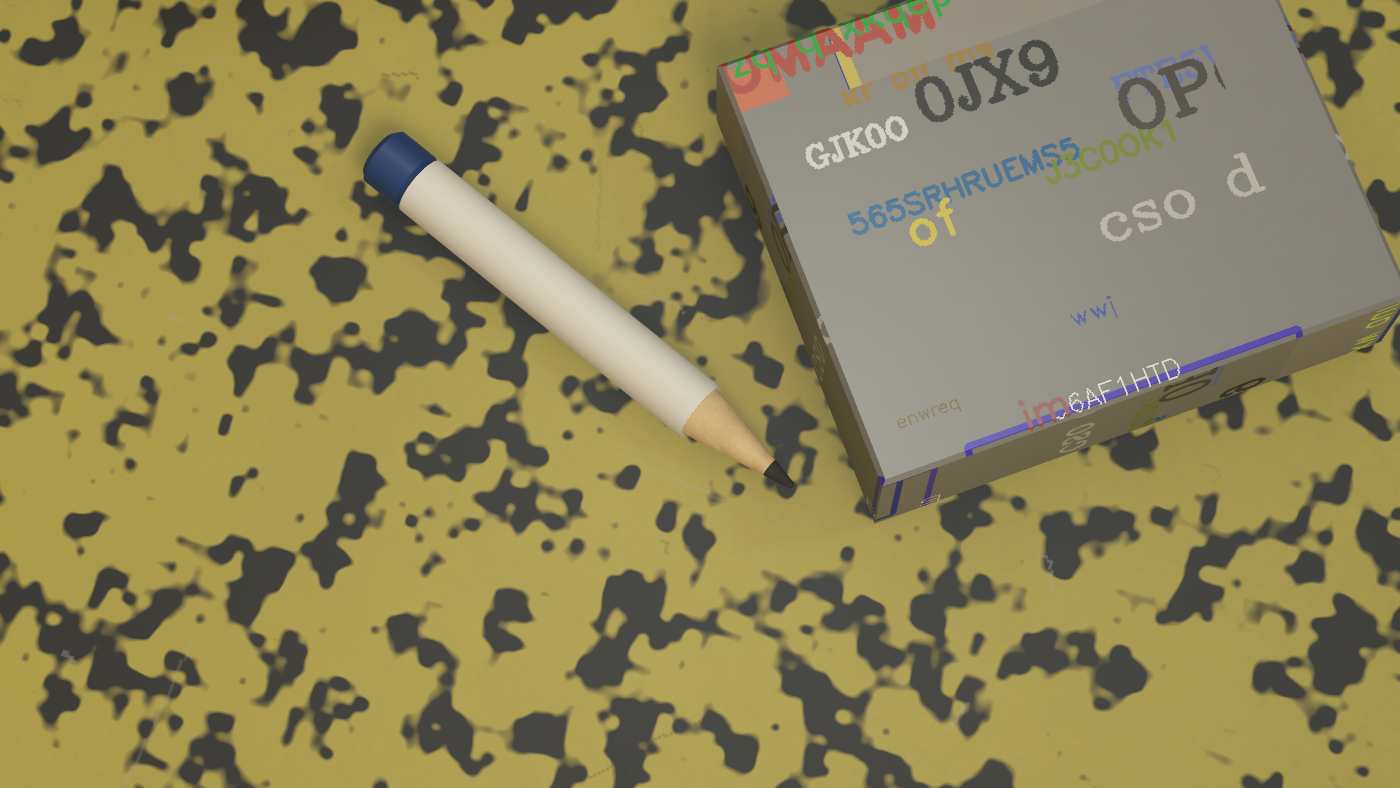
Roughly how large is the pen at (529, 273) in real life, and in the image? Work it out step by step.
True size ~ 8.8 cm
Opposite edges: (374, 148), (792, 486)
Apparent size = sqrt((792 - 374)**2 + (486 - 148)**2) = 538 px
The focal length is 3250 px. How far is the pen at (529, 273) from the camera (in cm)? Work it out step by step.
Depth = focal length * true size / apparent size = 3250 * 8.8 / 538 = 53.2 cm
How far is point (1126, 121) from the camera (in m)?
0.515
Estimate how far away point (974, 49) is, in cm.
51.9
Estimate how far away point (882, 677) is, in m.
0.518
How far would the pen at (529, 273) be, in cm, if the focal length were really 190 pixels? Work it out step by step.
Depth = focal length * true size / apparent size = 190 * 8.8 / 538 = 3.1 cm
